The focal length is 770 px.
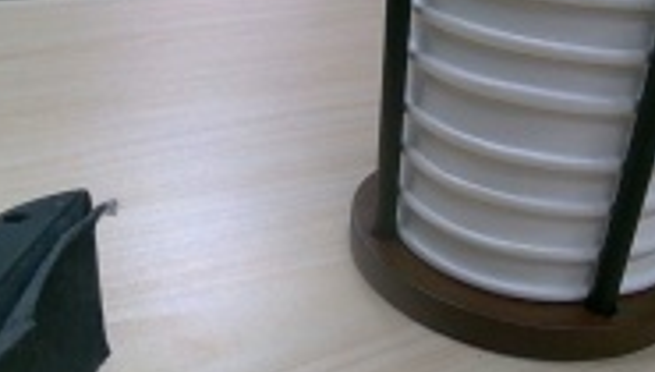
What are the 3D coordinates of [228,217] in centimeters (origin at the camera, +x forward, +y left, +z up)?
(25.5, 3.3, -1.1)

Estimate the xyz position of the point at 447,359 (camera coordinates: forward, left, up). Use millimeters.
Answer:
(200, -31, -45)

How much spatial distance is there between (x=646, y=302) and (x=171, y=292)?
13.0cm

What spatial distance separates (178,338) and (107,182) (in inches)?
3.56

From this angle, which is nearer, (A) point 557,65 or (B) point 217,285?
(A) point 557,65

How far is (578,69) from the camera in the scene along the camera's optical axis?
17.5cm

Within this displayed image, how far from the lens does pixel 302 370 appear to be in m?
0.193

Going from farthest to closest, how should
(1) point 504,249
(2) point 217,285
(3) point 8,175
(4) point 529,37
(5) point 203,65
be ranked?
(5) point 203,65 → (3) point 8,175 → (2) point 217,285 → (1) point 504,249 → (4) point 529,37

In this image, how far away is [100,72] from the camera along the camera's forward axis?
1.201 feet

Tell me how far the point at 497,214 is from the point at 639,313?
47 mm

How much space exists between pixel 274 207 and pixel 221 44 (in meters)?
0.179

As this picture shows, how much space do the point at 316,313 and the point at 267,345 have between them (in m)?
0.019

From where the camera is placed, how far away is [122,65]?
0.378 metres

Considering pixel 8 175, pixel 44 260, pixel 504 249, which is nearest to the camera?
pixel 44 260

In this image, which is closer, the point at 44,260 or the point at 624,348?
the point at 44,260

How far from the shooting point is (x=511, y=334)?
0.652ft

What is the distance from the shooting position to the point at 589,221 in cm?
19.3

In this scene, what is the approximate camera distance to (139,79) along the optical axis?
14.30 inches

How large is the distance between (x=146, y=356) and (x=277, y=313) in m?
0.038

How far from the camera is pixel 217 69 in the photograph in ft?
1.245

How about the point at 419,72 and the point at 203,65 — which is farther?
the point at 203,65

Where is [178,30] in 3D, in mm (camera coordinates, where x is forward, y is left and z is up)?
(433, 84, 88)

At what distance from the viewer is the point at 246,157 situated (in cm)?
29.7
